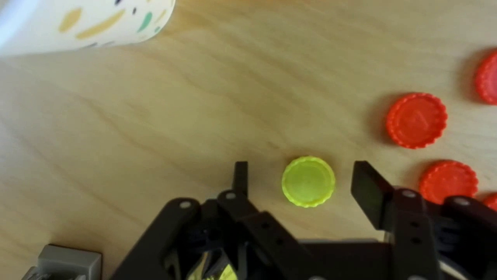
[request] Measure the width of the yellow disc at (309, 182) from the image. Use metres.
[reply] 0.032
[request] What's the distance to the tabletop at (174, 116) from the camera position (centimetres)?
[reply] 16.9
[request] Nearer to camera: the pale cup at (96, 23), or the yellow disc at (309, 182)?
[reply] pale cup
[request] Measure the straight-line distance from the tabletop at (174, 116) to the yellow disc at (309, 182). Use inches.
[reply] 3.5
